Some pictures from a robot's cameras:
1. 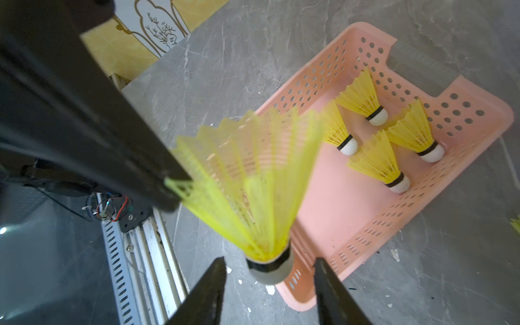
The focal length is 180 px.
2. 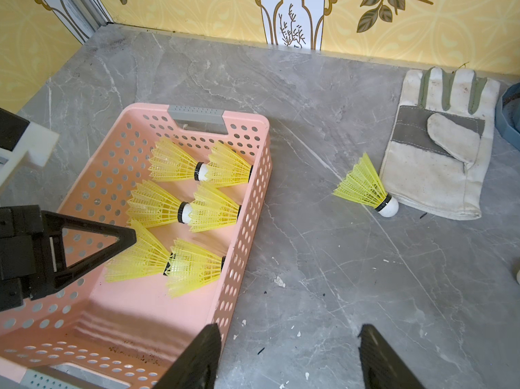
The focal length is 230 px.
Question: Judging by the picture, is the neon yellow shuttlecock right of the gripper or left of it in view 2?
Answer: right

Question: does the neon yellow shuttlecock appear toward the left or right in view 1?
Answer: right

